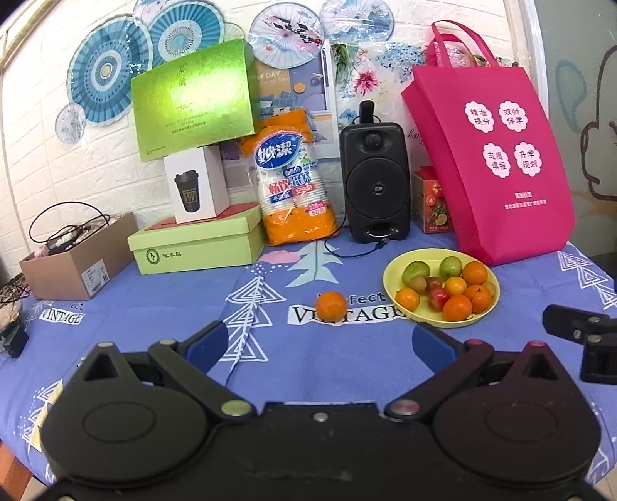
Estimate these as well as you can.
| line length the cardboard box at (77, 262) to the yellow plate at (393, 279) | 0.63 metres |
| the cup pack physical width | 0.13 metres |
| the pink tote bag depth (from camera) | 0.45 metres |
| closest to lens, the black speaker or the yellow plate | the yellow plate |
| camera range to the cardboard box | 0.45 metres |
